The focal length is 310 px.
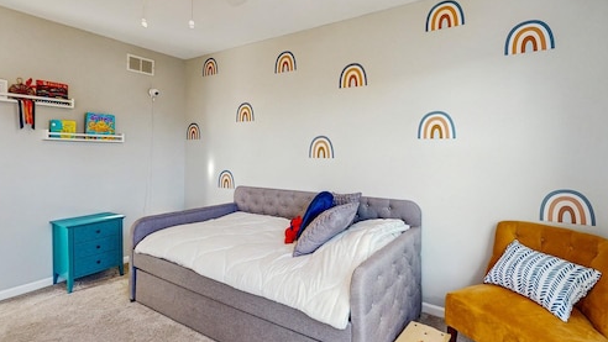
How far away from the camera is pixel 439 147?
7.58 ft

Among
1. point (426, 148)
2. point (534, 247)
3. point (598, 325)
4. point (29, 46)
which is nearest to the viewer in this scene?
point (598, 325)

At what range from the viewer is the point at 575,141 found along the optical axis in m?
1.79

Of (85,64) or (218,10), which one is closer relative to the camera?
(218,10)

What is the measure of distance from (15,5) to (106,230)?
84.6 inches

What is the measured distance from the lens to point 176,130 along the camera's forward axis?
4.24m

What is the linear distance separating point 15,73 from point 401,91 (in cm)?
342

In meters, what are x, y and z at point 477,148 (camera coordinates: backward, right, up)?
(-2.15, 1.29, 0.17)

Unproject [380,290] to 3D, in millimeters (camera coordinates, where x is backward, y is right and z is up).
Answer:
(-1669, 421, -643)

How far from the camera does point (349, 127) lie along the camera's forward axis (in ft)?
9.22

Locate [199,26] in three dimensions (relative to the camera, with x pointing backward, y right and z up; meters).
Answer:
(-3.08, -1.02, 1.45)

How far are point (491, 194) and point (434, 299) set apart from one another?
3.13 feet

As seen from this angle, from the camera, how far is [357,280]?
153cm

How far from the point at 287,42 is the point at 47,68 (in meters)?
2.30

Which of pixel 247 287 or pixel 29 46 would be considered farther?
pixel 29 46

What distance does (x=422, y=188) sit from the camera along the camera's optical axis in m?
2.42

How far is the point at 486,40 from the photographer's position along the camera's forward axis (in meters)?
2.07

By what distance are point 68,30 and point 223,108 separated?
1.63 metres

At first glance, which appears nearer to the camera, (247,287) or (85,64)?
(247,287)

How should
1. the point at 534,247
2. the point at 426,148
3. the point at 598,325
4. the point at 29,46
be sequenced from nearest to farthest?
the point at 598,325
the point at 534,247
the point at 426,148
the point at 29,46

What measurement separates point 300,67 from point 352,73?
635mm

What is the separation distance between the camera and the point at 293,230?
248 centimetres

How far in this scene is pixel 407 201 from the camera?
2.46 meters
